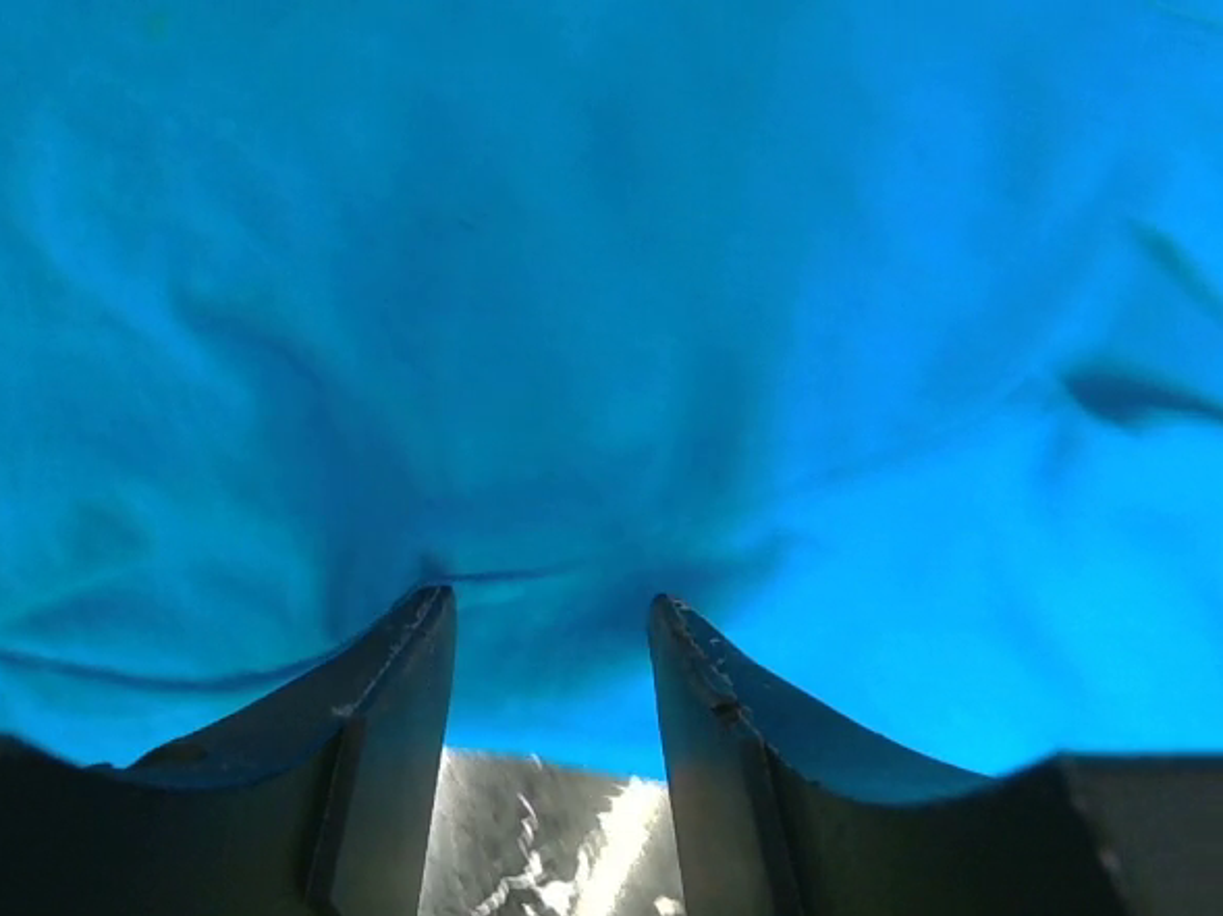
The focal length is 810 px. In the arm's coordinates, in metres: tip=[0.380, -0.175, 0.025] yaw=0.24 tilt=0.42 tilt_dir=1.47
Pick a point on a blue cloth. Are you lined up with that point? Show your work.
Blue cloth: pixel (800, 320)
Where the gripper would land: (548, 599)
Gap right in the image ≈ 0.041 m
Gap up in the image ≈ 0.053 m
Image right, in the arm's axes = (cos(yaw), sin(yaw)) = (cos(0.24), sin(0.24)) = (0.971, 0.238)
Image up, in the arm's axes = (-sin(yaw), cos(yaw)) = (-0.238, 0.971)
Move = gap right × image right + gap up × image up = 0.041 × (0.971, 0.238) + 0.053 × (-0.238, 0.971) = (0.027, 0.061) m
New position = tip + move = (0.380, -0.175) + (0.027, 0.061) = (0.407, -0.114) m
Distance to move = √(0.027² + 0.061²) = 0.067 m
Lined up (within 0.02 m)? 0.067 ≥ 0.02, so no
